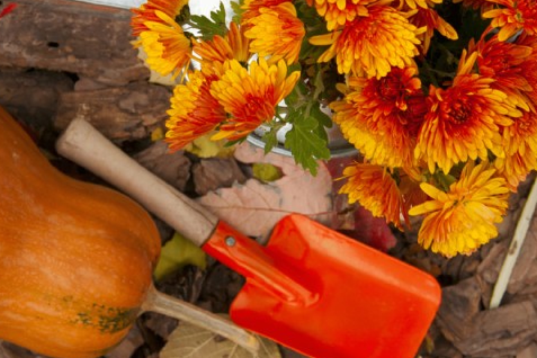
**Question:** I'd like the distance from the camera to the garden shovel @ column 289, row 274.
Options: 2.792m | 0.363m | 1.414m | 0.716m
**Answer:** 0.716m

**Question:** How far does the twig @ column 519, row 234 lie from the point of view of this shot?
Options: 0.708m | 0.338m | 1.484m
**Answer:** 0.708m

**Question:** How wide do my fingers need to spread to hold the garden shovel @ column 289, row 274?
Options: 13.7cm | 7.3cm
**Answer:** 7.3cm

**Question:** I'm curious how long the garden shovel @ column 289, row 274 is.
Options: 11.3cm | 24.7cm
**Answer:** 24.7cm

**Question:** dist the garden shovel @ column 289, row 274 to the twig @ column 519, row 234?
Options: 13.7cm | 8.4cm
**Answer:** 13.7cm

